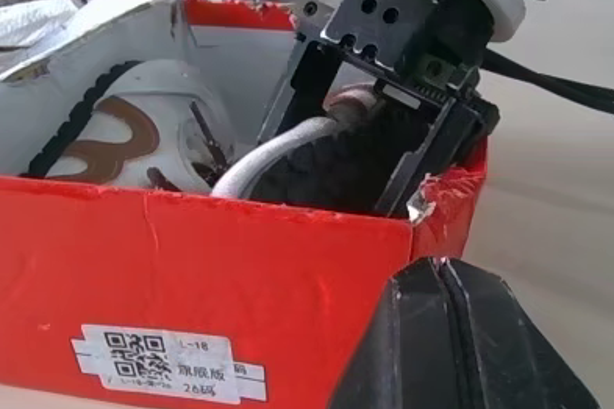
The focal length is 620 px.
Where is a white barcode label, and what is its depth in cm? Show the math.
Location: (172, 362)
Edge pixels: (74, 352), (265, 375)
Size in pixels = √((265 − 74)² + (375 − 352)²) = 192 px
True size ≈ 5.8 cm
Depth = focal length × true size / size in pixels = 620 × 5.8 / 192 = 18.7 cm
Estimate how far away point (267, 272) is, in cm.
15.7
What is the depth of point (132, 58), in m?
0.26
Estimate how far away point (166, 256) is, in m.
0.16
